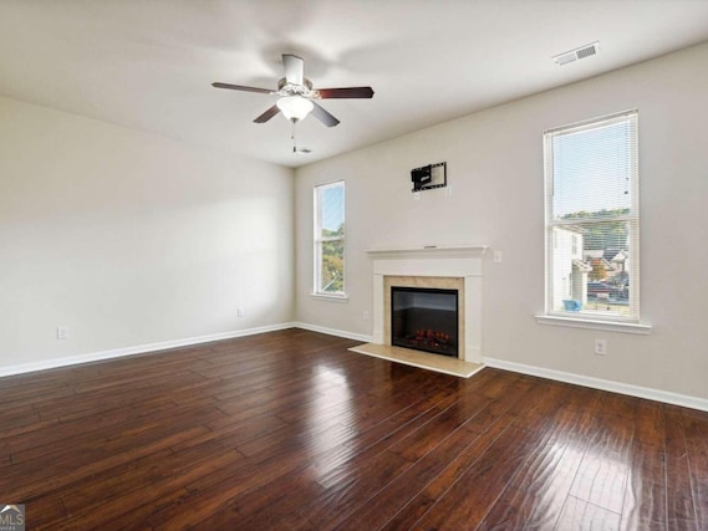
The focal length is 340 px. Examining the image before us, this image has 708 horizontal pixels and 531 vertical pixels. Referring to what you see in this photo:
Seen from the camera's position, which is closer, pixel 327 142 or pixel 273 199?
pixel 327 142

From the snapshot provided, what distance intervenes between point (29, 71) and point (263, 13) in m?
2.31

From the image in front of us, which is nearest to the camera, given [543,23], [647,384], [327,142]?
[543,23]

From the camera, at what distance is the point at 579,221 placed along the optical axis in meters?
3.27

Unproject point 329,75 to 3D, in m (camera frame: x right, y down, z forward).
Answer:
(-0.23, -1.70, 3.07)

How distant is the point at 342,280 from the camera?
545 centimetres

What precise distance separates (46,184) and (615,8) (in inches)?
207

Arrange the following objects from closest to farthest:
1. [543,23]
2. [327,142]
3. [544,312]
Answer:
[543,23] → [544,312] → [327,142]

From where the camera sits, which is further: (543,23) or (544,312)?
(544,312)

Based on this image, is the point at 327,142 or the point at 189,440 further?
the point at 327,142

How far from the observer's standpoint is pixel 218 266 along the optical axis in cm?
508

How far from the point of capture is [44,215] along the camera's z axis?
359 cm

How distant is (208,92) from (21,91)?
1.80 metres

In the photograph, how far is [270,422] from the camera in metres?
2.47

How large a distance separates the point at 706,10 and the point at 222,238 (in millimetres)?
5274

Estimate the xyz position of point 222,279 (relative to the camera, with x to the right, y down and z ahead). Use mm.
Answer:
(-1997, 208, 5117)

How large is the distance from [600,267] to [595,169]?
90 centimetres

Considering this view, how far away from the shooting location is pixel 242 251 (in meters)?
5.37

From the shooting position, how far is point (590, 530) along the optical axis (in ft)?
4.95

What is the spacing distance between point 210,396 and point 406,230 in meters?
3.00

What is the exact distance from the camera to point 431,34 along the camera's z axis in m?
2.52

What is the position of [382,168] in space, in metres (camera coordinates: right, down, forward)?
(0.39, -1.36, 4.83)

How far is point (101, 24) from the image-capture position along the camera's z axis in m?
2.34
